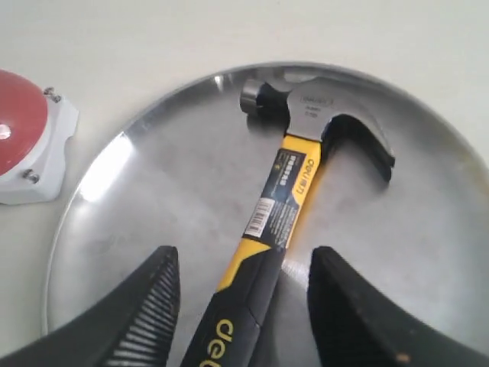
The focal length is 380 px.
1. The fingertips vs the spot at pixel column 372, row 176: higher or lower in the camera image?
Lower.
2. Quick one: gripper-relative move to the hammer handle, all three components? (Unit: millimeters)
8 mm left; 66 mm down; 38 mm forward.
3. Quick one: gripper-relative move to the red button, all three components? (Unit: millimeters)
144 mm left; 26 mm up; 154 mm forward.
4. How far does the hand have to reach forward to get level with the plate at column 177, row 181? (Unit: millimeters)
Approximately 137 mm.
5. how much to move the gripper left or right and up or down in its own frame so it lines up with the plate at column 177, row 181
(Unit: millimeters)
43 mm left; 26 mm down.
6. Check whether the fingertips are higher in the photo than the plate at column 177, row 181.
No.
